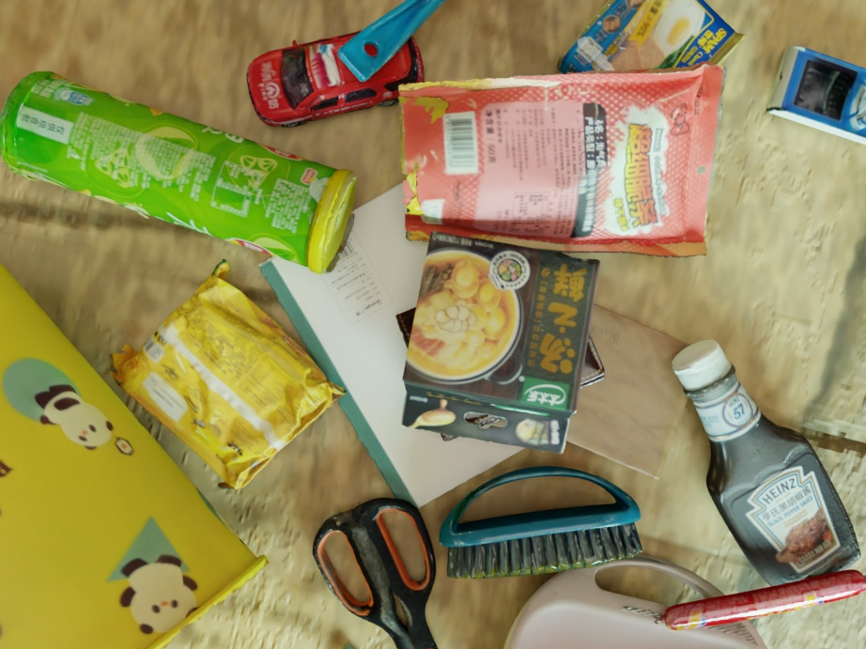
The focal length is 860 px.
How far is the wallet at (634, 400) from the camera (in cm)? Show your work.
Edges: (651, 327), (601, 455)
True size ~ 9.8 cm
Apparent size = sqrt((651 - 601)**2 + (455 - 327)**2) = 137 px
Distance = focal length * true size / apparent size = 860 * 9.8 / 137 = 61.5 cm
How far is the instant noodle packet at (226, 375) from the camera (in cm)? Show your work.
Edges: (167, 317), (284, 447)
True size ~ 12.0 cm
Apparent size = sqrt((284 - 167)**2 + (447 - 317)**2) = 175 px
Distance = focal length * true size / apparent size = 860 * 12.0 / 175 = 59.0 cm
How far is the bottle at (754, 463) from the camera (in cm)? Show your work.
Edges: (693, 343), (819, 574)
True size ~ 18.7 cm
Apparent size = sqrt((819 - 693)**2 + (574 - 343)**2) = 263 px
Distance = focal length * true size / apparent size = 860 * 18.7 / 263 = 61.1 cm
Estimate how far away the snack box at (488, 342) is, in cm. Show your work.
Edges: (516, 245), (484, 441)
True size ~ 13.0 cm
Apparent size = sqrt((516 - 484)**2 + (441 - 245)**2) = 199 px
Distance = focal length * true size / apparent size = 860 * 13.0 / 199 = 56.2 cm
